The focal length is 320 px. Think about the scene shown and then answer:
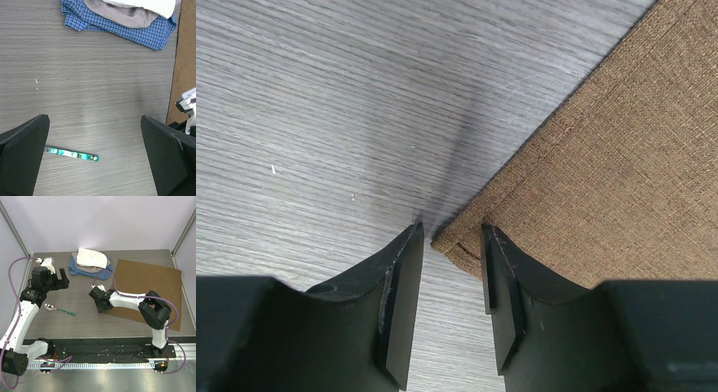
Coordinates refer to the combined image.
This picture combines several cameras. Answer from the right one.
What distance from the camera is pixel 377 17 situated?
0.111 meters

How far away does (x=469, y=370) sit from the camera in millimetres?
200

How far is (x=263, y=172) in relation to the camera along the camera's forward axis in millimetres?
135

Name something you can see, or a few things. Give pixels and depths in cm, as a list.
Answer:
- napkin (604, 155): 13.7 cm

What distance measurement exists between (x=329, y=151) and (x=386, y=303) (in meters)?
0.080

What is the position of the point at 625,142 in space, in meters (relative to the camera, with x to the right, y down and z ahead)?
(0.071, -0.022, 0.134)

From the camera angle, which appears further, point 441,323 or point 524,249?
point 441,323

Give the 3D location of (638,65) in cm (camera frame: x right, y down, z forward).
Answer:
(6.9, -4.9, 12.0)

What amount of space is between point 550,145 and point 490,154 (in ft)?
0.083

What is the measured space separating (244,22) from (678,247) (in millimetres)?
211

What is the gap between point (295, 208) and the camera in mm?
144

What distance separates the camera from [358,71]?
0.119 metres

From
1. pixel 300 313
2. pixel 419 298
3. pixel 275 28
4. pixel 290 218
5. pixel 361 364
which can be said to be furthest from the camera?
pixel 419 298

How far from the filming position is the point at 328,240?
152 millimetres

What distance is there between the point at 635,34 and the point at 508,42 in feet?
0.152

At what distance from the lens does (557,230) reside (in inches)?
6.03

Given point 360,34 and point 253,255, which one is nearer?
point 360,34

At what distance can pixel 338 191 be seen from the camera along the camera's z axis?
0.140 meters
